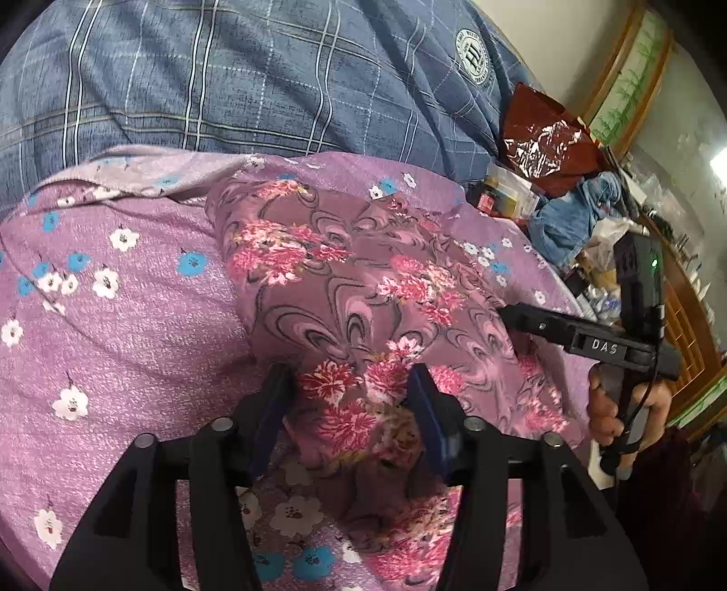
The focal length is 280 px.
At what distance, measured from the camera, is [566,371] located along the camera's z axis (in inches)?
10.76

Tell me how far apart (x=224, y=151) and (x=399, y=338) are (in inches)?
10.15

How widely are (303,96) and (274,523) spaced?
36.8cm

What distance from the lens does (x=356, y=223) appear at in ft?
0.662

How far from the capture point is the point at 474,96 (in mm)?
392

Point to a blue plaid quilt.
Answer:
(255, 77)

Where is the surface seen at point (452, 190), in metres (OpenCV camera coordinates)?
(0.169, -0.174, 0.411)

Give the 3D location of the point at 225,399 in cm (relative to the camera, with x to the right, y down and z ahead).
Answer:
(-6.3, 5.2, 12.6)

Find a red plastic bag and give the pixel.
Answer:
(545, 141)

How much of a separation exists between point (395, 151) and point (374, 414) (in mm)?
374

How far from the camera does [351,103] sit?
0.965 feet

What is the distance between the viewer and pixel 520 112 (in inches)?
17.35

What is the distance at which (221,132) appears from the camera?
232 mm

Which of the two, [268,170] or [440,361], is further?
[268,170]

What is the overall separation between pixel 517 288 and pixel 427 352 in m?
0.266

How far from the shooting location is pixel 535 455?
6.0 cm

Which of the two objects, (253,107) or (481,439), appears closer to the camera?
(481,439)

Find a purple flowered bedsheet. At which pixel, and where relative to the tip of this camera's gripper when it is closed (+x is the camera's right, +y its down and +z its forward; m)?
(127, 328), offset (-0.129, -0.017, -0.005)

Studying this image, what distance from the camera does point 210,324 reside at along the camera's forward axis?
0.495ft

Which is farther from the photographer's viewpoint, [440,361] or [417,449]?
[440,361]
